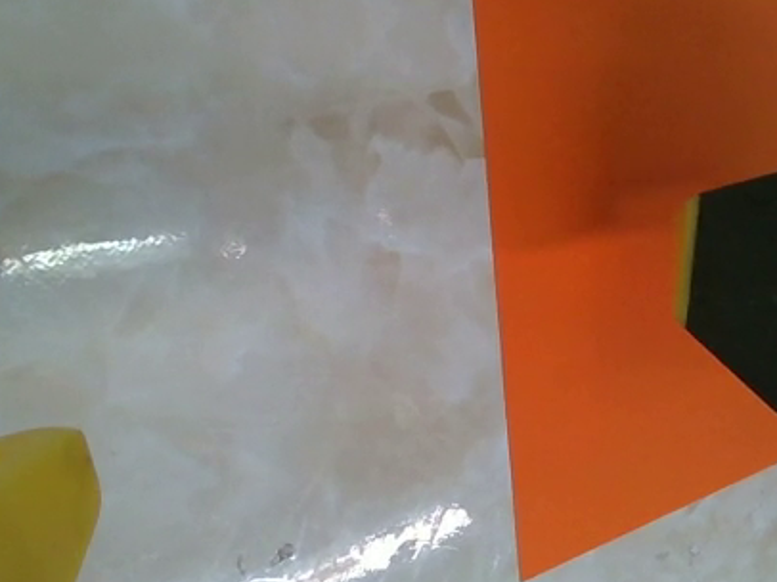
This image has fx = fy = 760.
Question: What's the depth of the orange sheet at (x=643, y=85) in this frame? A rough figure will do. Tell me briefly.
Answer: Looks like 259 millimeters.

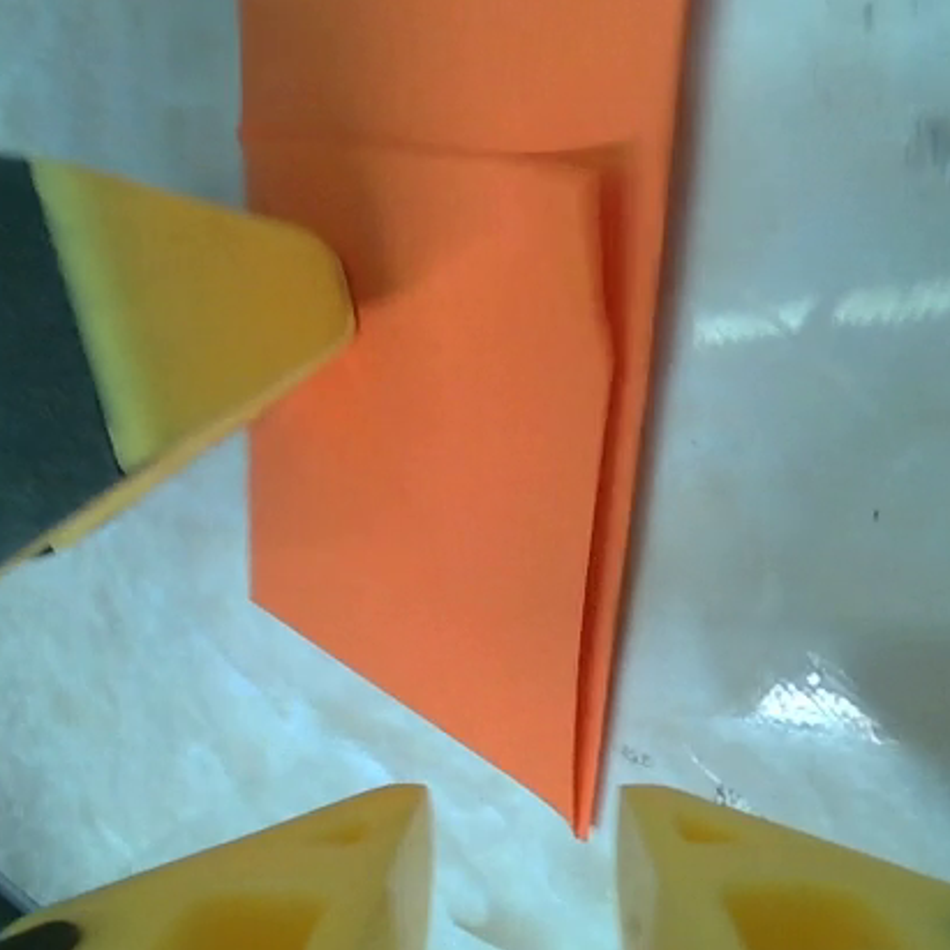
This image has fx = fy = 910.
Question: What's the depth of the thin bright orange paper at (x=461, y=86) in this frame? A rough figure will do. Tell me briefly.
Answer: Looks like 122 millimeters.

